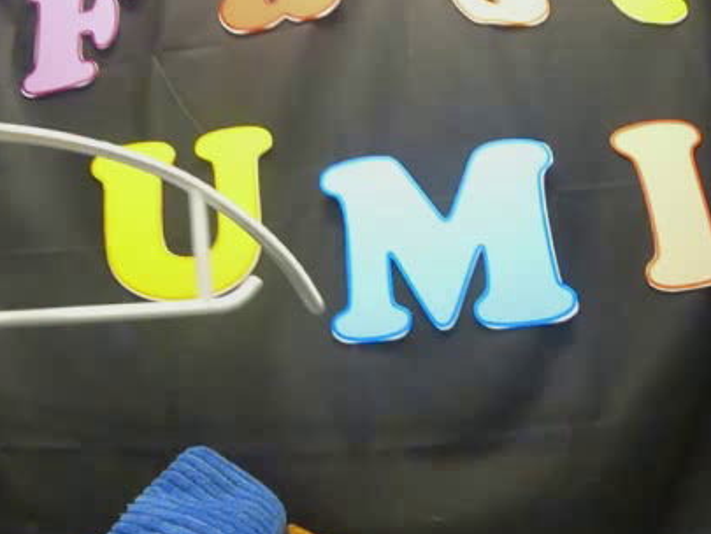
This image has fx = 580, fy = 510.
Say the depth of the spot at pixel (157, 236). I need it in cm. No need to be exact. It's roughly 86 cm from the lens.
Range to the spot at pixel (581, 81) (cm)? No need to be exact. About 78 cm.
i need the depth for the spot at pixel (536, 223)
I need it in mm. I'd estimate 744 mm.
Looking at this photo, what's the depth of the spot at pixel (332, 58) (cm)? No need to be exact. The camera is 86 cm from the spot at pixel (332, 58).
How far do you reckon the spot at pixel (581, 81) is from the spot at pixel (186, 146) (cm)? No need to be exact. Estimated: 65 cm.
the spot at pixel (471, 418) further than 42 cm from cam Yes.
